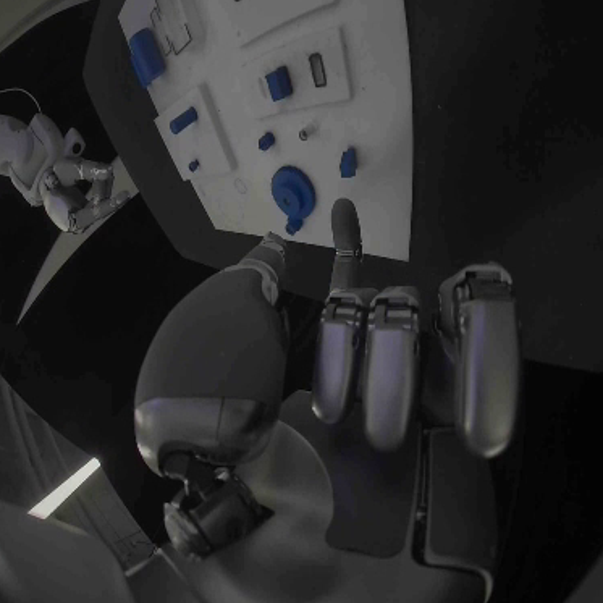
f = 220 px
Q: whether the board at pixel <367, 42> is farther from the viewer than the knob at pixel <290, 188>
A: No.
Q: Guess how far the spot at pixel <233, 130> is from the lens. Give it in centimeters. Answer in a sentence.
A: The camera sees the spot at pixel <233, 130> at a depth of 24.0 centimeters.
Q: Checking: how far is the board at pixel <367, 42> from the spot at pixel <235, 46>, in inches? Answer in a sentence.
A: The straight-line distance between the board at pixel <367, 42> and the spot at pixel <235, 46> is 5.4 inches.
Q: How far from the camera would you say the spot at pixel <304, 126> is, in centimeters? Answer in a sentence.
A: From where the picture was taken, the spot at pixel <304, 126> is about 19.4 centimeters away.
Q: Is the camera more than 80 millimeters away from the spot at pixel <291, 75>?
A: Yes.
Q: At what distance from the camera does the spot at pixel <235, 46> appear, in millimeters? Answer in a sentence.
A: In this image, the depth of the spot at pixel <235, 46> is roughly 157 millimeters.
